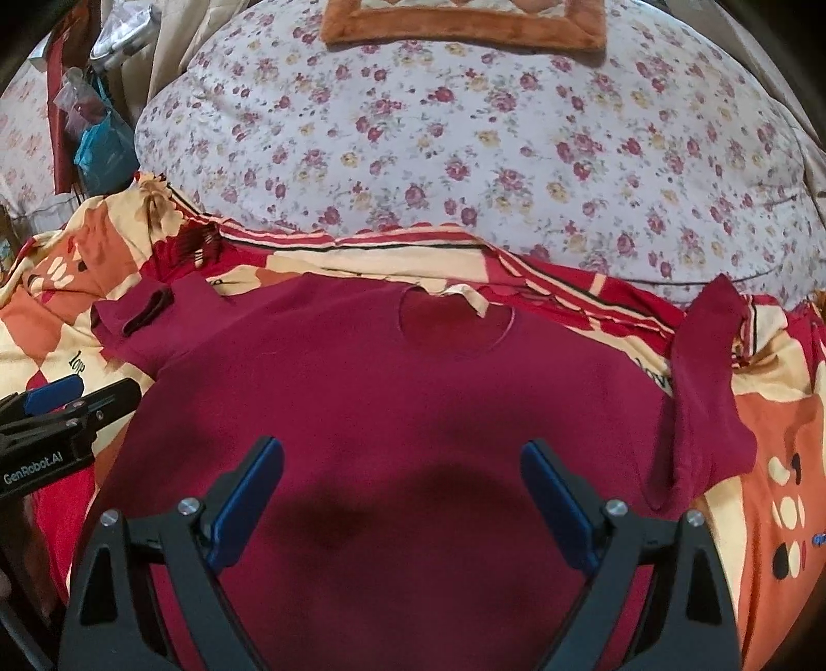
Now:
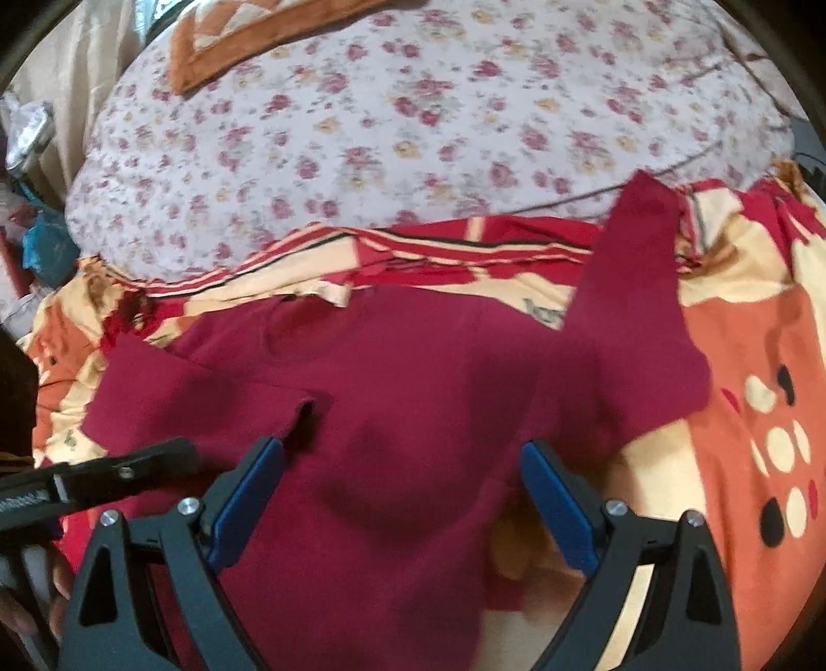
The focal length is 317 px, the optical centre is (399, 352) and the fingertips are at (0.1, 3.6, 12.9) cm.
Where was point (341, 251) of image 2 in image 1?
[470, 261]
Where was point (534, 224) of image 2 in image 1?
[641, 296]
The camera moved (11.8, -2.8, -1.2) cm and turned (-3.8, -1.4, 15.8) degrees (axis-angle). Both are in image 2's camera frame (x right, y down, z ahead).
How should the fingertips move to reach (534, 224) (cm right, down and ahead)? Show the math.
Match in image 1: (641, 296)
Lens distortion: too large to triangulate
Depth by eye ≈ 28.0 cm
Right of the camera ≈ 13.6 cm
Down from the camera ≈ -12.9 cm
From the fingertips = (right, down, depth) - fingertips = (13.6, -12.9, 28.0) - (0.1, 3.6, 12.9) = (13.5, -16.5, 15.1) cm
Between the fingers? no
